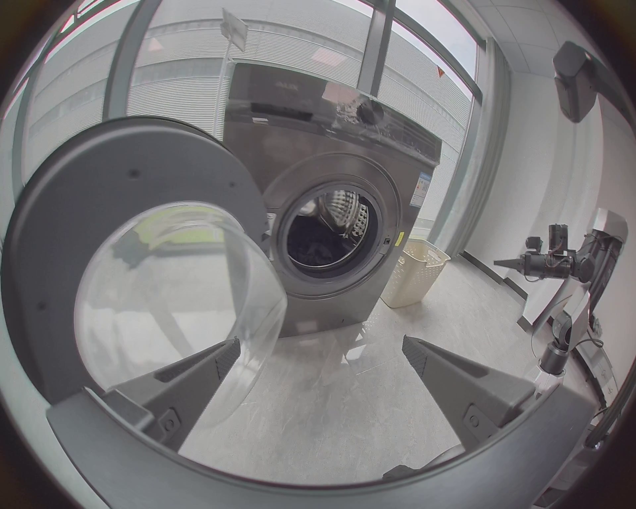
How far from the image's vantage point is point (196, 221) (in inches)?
6.67

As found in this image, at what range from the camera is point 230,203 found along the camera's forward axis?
0.220m

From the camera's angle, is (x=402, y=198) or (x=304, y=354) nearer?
(x=402, y=198)

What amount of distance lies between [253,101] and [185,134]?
0.201 metres

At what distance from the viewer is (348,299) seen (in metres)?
0.659

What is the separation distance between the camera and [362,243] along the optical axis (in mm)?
601

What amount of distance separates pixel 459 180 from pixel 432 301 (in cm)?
140.5

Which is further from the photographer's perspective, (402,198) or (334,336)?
(334,336)

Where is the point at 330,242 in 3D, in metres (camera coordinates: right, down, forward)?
(0.055, -0.046, 0.687)

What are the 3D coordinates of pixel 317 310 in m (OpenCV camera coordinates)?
(0.002, 0.215, 0.636)

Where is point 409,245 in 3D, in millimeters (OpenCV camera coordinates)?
(608, -53, 1056)

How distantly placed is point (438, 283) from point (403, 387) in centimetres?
107.2

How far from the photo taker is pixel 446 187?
162.0 cm

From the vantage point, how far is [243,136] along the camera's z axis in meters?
0.275

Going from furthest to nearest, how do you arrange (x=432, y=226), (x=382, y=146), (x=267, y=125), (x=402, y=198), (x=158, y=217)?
(x=432, y=226) > (x=402, y=198) > (x=382, y=146) > (x=267, y=125) > (x=158, y=217)

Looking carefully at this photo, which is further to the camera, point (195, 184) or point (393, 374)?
point (393, 374)

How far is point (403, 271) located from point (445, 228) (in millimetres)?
1407

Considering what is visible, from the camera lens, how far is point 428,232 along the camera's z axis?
195.5cm

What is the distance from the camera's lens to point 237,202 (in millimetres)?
232

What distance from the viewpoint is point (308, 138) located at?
313 millimetres

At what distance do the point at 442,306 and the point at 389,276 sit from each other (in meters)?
0.756

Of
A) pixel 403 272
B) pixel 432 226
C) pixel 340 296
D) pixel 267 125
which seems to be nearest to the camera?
pixel 267 125

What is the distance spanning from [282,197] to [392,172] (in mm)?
296
